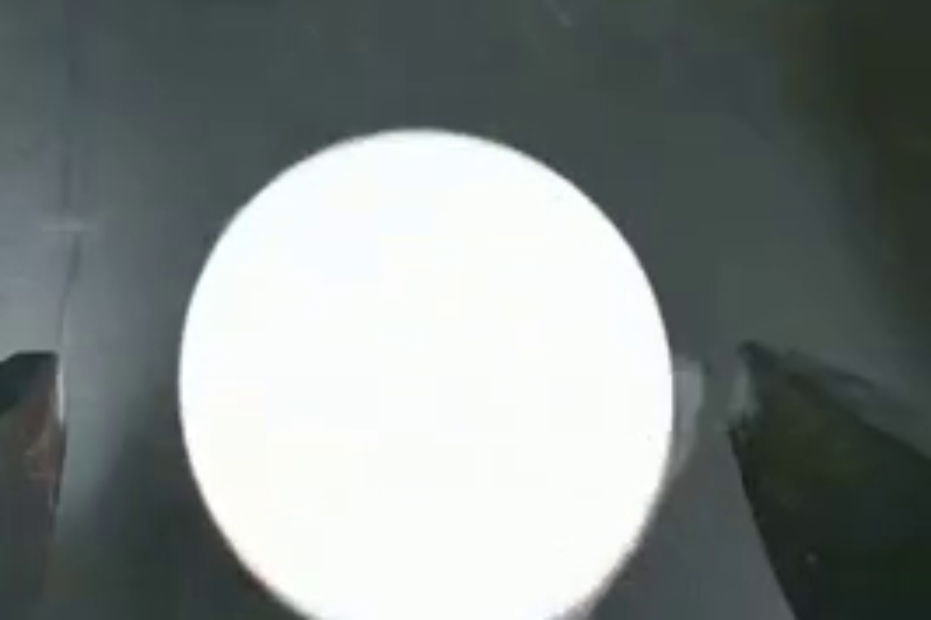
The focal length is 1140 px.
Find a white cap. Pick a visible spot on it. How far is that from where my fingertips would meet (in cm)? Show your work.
Where the fingertips would meet: at (425, 405), depth ≈ 10.9 cm
White cap: at (428, 355), depth ≈ 10.1 cm
Forward = object depth - fingertip depth = 10.1 - 10.9 = -0.8 cm
Right of the fingertips ≈ 0.0 cm
Down from the fingertips ≈ -0.6 cm
Distance = √(forward² + right² + down²) = √((-0.8)² + 0.0² + (-0.6)²) = 1.0 cm
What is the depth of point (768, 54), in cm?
18.5
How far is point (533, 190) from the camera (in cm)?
10.5
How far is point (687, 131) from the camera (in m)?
0.18
